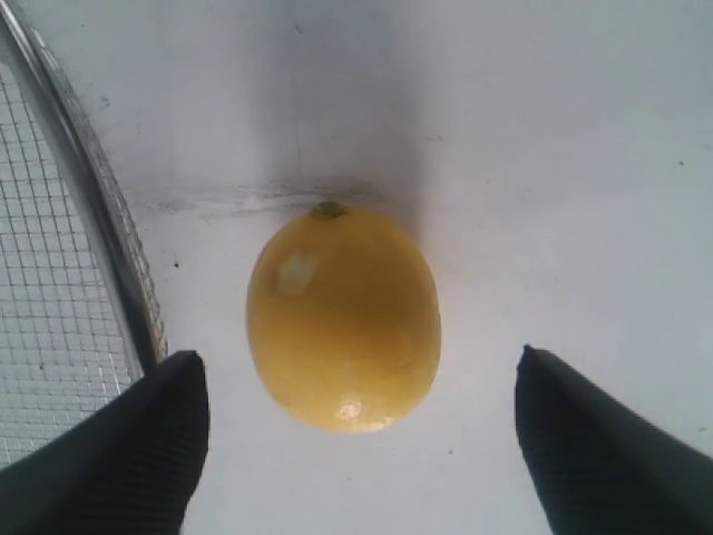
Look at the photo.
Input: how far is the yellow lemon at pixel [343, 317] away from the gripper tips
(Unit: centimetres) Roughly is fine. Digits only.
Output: 2
